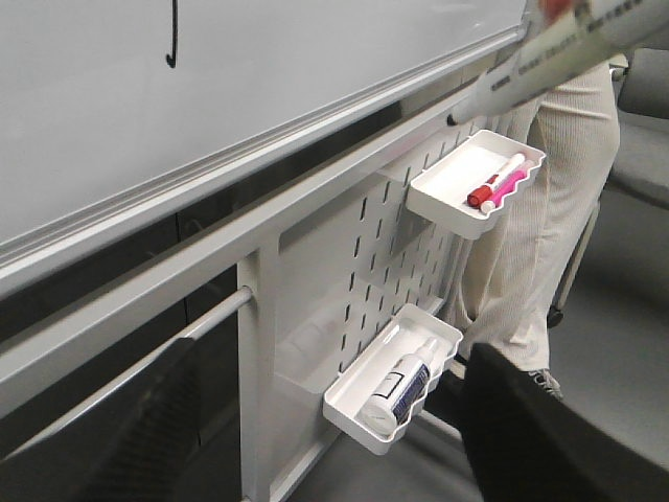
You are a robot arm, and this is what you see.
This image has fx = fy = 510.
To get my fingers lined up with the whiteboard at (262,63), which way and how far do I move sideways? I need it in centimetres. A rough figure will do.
3 left
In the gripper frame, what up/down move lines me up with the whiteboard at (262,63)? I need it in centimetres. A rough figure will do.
6 up
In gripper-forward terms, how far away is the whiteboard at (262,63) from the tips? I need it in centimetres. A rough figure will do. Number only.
17
